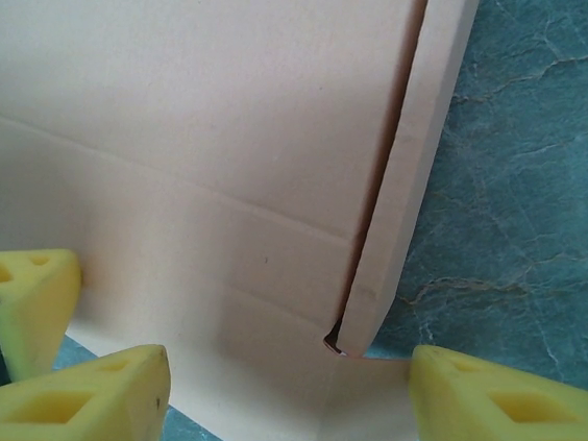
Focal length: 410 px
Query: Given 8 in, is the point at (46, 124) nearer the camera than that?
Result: Yep
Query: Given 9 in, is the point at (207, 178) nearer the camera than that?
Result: Yep
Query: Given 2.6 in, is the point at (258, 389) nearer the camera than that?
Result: Nope
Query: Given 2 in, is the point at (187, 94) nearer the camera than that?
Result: Nope
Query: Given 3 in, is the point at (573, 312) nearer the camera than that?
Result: Nope
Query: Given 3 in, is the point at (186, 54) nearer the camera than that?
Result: Nope
